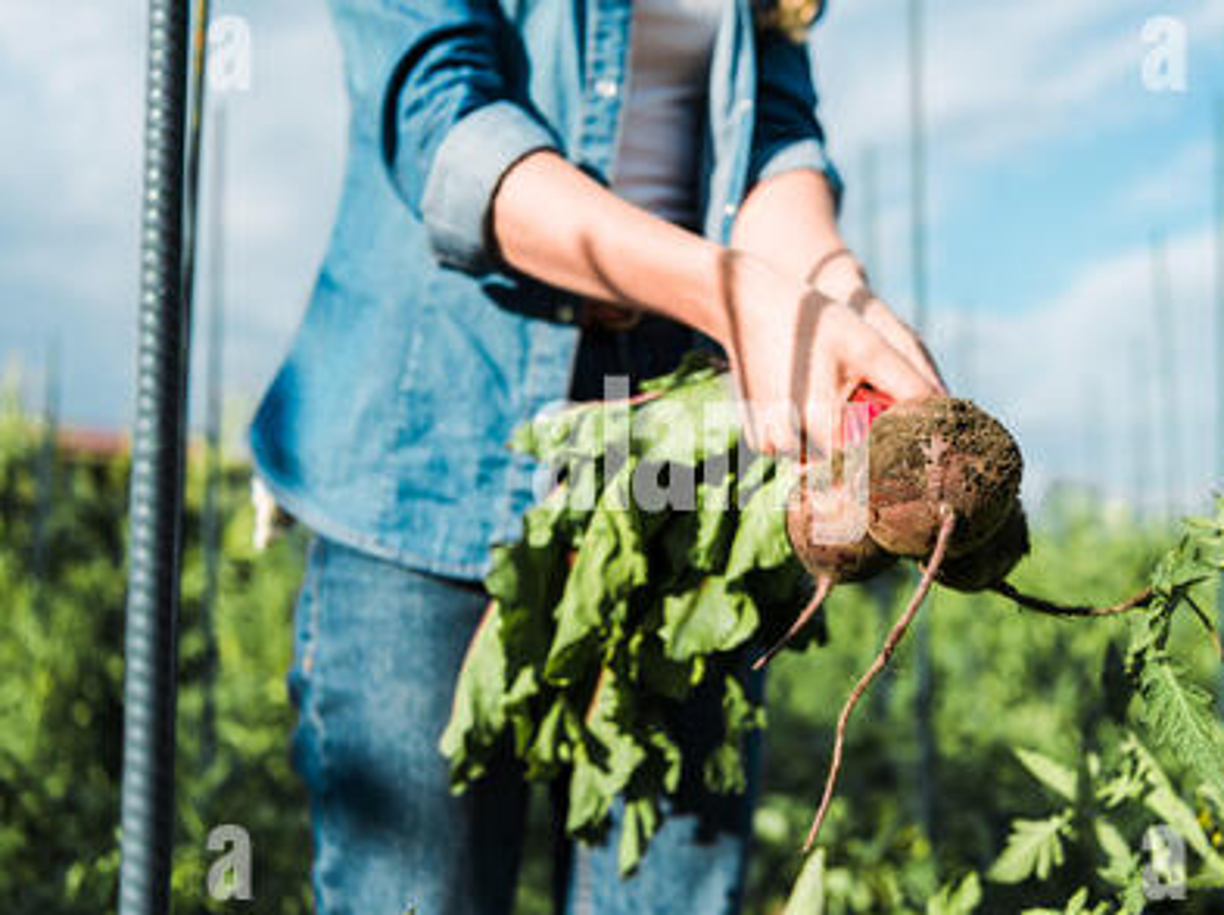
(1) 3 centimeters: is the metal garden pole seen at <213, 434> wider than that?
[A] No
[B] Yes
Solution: [A] No
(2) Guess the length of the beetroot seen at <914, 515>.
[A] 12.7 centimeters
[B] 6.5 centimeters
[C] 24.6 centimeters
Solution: [C] 24.6 centimeters
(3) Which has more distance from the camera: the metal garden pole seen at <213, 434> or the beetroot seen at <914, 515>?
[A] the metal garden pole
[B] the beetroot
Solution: [A] the metal garden pole
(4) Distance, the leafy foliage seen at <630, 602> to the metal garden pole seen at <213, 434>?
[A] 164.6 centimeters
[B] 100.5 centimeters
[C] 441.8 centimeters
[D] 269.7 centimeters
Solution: [A] 164.6 centimeters
